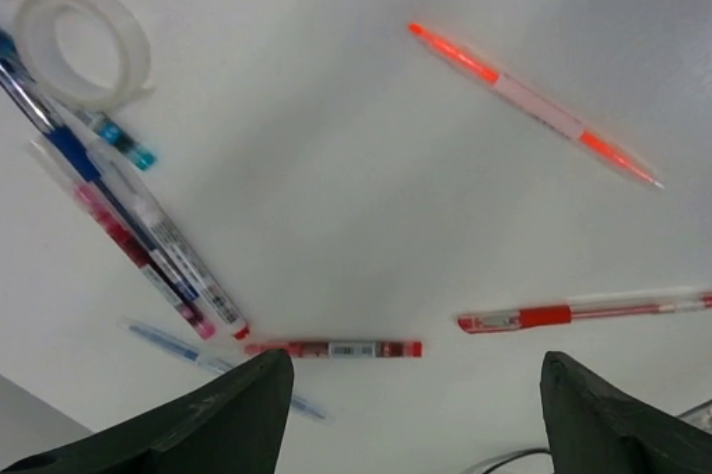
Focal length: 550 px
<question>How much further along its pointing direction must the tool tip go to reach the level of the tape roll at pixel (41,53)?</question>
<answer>17.0 centimetres</answer>
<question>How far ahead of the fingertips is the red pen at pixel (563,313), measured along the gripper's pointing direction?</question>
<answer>11.3 centimetres</answer>
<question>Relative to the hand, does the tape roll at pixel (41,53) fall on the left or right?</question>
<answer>left</answer>
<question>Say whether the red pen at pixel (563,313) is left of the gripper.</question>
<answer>no</answer>
